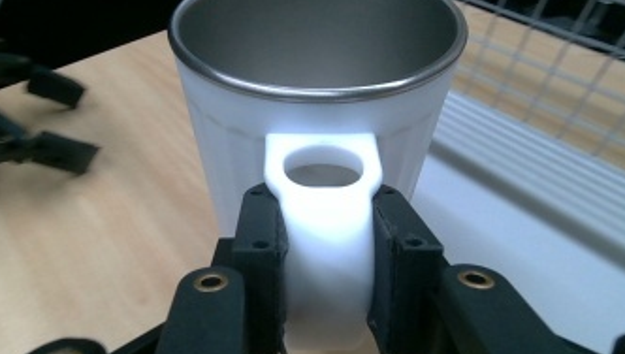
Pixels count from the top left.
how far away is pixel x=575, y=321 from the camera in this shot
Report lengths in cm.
21 cm

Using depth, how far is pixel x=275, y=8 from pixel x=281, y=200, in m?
0.10 m

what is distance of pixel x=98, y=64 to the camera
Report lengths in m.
0.38 m

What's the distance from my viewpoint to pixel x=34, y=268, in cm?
23 cm

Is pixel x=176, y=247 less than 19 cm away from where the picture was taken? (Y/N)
N

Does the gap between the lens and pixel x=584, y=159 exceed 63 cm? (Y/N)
N

